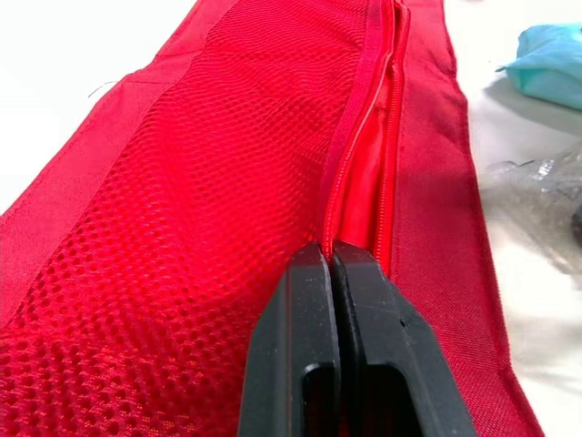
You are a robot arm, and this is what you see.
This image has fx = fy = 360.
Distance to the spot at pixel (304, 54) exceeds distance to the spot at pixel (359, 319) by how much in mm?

About 110 mm

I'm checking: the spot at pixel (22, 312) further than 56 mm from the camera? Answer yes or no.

Yes

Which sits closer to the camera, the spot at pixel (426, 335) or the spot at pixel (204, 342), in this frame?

The spot at pixel (426, 335)

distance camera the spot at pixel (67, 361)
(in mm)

About 92 mm

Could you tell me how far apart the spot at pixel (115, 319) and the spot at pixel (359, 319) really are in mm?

About 73 mm

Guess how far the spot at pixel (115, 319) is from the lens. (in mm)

About 99 mm

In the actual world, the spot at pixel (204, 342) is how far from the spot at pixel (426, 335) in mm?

About 58 mm

